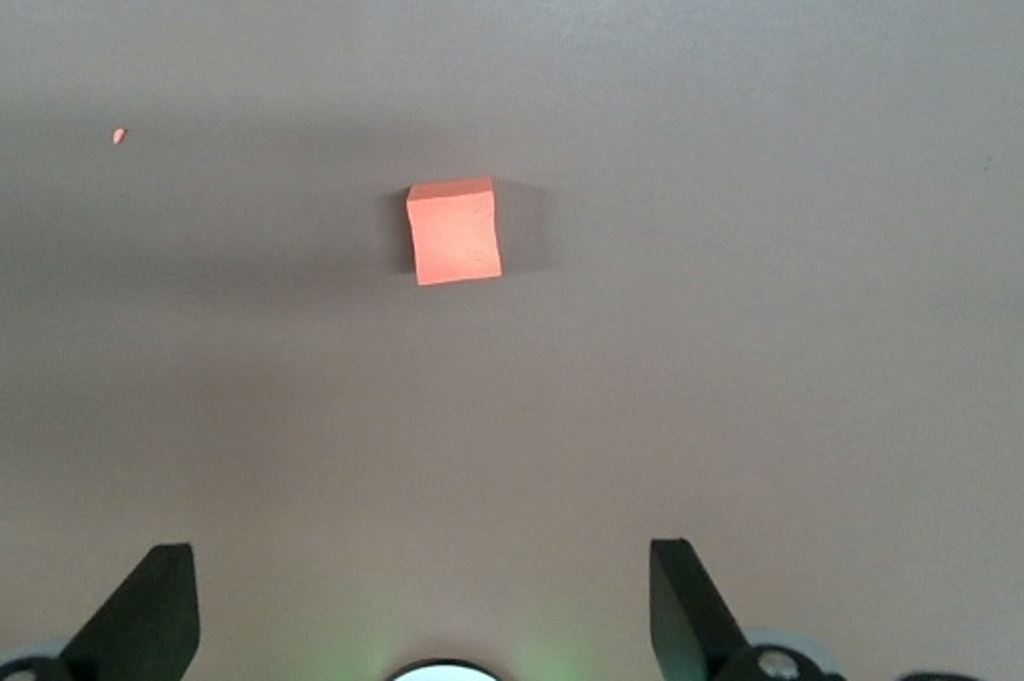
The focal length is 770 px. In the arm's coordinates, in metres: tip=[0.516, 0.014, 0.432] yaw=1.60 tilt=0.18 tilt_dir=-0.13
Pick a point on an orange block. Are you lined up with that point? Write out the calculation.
Orange block: pixel (455, 231)
Where the gripper would land: (469, 195)
Gap right in the image ~ -0.010 m
Gap up in the image ~ -0.026 m
Image right, in the arm's axes = (cos(yaw), sin(yaw)) = (cos(1.60), sin(1.60)) = (-0.029, 1.000)
Image up, in the arm's axes = (-sin(yaw), cos(yaw)) = (-1.000, -0.029)
Move = gap right * image right + gap up * image up = -0.010 * (-0.029, 1.000) + (-0.026) * (-1.000, -0.029) = (0.026, -0.009) m
New position = tip + move = (0.516, 0.014) + (0.026, -0.009) = (0.542, 0.005) m
Distance to move = sqrt(0.026**2 + (-0.009)**2) = 0.028 m
Lined up (within 0.02 m)? 0.028 >= 0.02, so no
